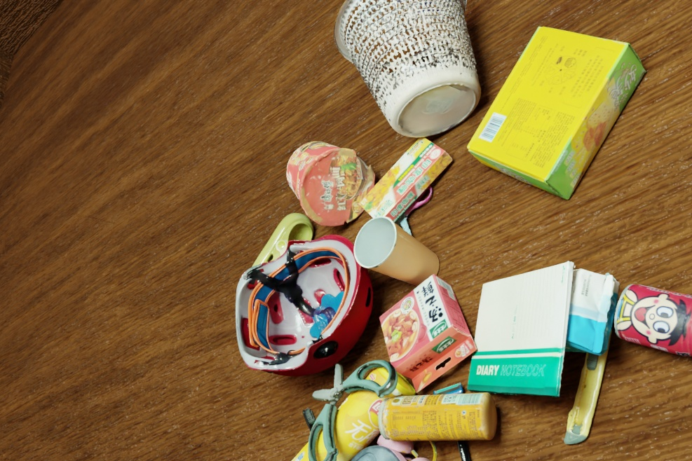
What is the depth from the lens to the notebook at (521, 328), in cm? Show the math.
Opposite edges: (539, 268), (523, 394)
Actual span across the line of sight ≈ 15.6 cm
Span in the image = √((539 − 523)² + (394 − 268)²) = 127 px
Focal length ≈ 640 px
Depth = focal length × actual span ÷ span in the image = 640 × 15.6 ÷ 127 = 78.6 cm
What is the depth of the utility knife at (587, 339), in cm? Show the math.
Opposite edges: (595, 272), (576, 443)
Actual span across the line of sight ≈ 20.8 cm
Span in the image = √((595 − 576)² + (443 − 272)²) = 172 px
Depth = focal length × actual span ÷ span in the image = 640 × 20.8 ÷ 172 = 77.4 cm
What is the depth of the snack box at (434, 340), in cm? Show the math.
Opposite edges: (389, 360), (460, 307)
Actual span across the line of sight ≈ 12.5 cm
Span in the image = √((460 − 389)² + (360 − 307)²) = 89 px
Depth = focal length × actual span ÷ span in the image = 640 × 12.5 ÷ 89 = 89.9 cm
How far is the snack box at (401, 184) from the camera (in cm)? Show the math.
Opposite edges: (437, 145), (371, 217)
Actual span across the line of sight ≈ 15.9 cm
Span in the image = √((437 − 371)² + (217 − 145)²) = 98 px
Depth = focal length × actual span ÷ span in the image = 640 × 15.9 ÷ 98 = 103.8 cm
